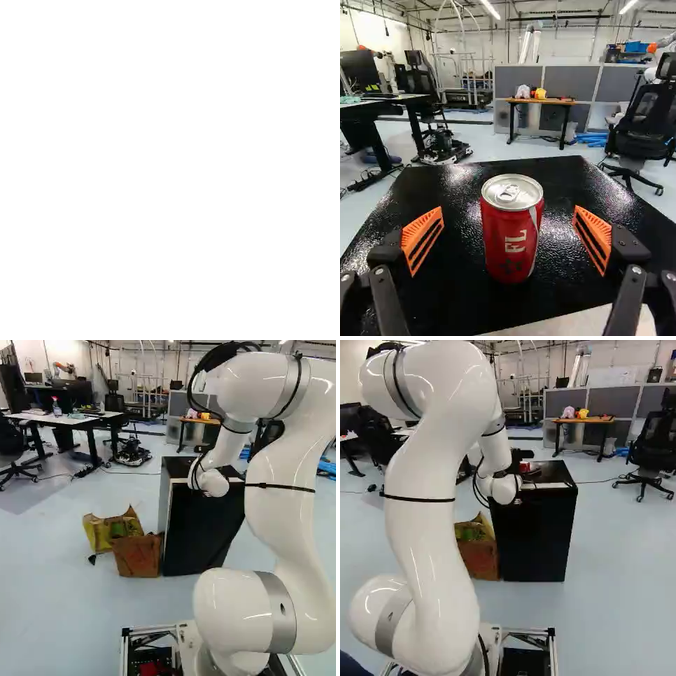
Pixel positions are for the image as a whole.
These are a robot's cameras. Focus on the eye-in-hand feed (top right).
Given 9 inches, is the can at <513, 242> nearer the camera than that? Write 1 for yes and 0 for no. 1
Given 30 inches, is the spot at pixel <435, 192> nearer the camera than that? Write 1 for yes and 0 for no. 1
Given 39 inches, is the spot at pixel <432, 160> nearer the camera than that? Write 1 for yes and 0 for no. 0
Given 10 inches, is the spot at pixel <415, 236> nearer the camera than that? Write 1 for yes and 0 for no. 1
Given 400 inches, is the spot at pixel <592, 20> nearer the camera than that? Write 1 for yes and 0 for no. 1
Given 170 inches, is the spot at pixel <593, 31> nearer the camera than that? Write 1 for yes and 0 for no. 0
